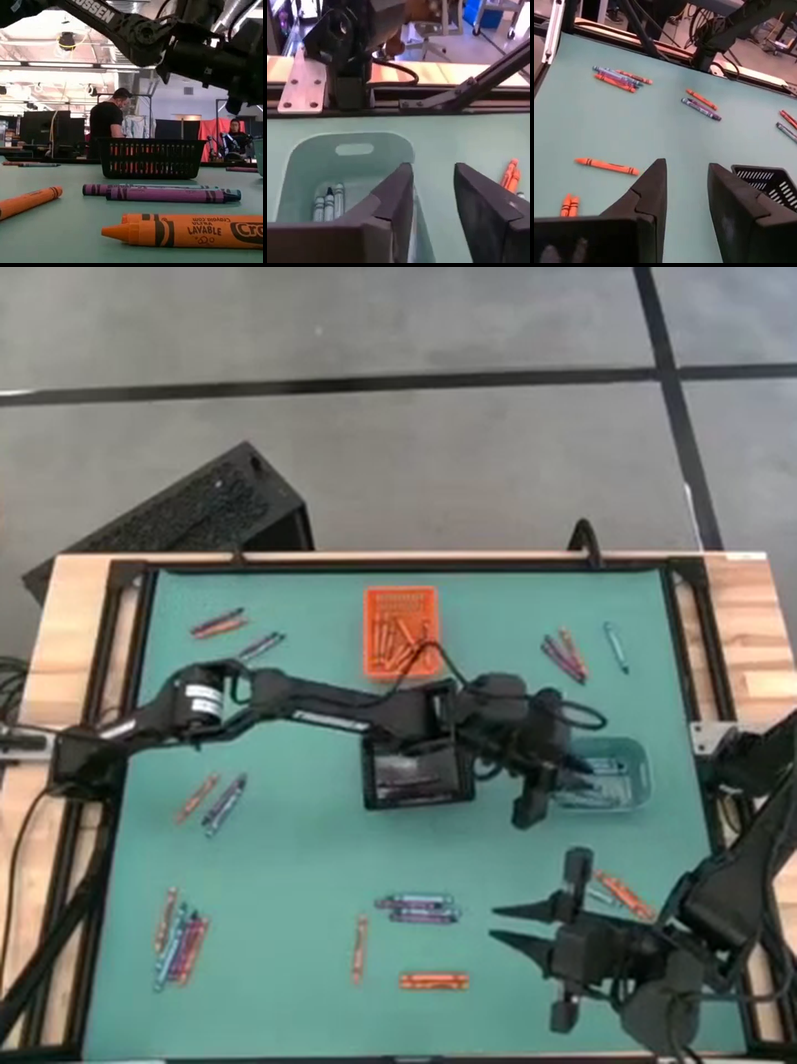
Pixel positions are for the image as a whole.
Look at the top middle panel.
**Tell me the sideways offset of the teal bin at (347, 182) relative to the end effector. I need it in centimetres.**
left by 7.5 cm

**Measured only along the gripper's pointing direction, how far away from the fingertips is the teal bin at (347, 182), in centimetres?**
about 11.1 cm

